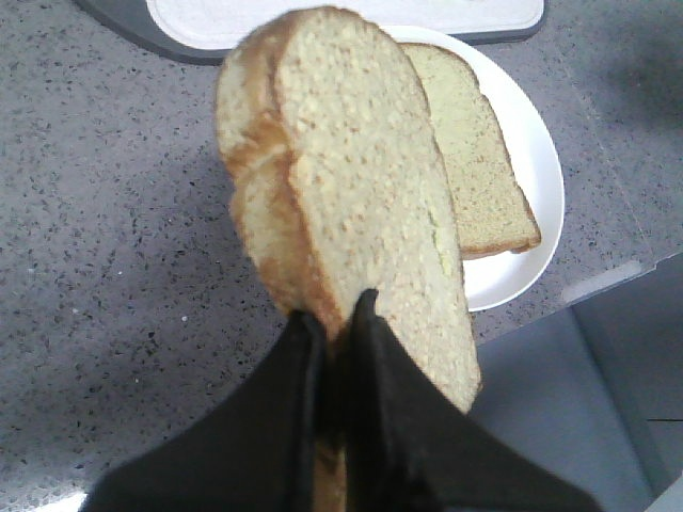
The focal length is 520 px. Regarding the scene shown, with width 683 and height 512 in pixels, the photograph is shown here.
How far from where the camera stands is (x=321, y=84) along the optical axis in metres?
0.128

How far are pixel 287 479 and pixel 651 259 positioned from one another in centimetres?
39.5

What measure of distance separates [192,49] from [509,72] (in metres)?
0.228

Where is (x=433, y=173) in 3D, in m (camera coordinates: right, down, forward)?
(0.031, -0.020, 0.177)

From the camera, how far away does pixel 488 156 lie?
310 mm

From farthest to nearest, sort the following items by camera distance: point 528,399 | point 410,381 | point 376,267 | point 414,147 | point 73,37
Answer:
point 528,399 > point 73,37 > point 414,147 > point 376,267 > point 410,381

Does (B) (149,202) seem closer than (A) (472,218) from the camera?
Yes

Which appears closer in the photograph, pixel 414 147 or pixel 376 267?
pixel 376 267

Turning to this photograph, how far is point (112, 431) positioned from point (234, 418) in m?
0.186

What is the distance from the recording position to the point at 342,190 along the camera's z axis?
0.127m

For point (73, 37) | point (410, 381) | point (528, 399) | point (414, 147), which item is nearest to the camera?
point (410, 381)

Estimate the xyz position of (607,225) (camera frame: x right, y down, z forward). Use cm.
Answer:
(18.9, -0.5, 37.5)

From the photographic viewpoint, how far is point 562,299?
1.115 ft

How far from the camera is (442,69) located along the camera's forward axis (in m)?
0.323

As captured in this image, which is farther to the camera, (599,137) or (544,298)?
(599,137)

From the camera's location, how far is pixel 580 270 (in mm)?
352

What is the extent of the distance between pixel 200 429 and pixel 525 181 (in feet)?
1.031

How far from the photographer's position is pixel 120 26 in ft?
0.933

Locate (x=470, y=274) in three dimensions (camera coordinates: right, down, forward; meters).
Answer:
(0.076, 0.025, 0.310)

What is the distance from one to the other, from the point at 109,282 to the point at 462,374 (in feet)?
0.554

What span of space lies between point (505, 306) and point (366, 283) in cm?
21.7

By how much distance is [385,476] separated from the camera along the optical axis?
0.072 metres

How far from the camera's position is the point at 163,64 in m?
0.292
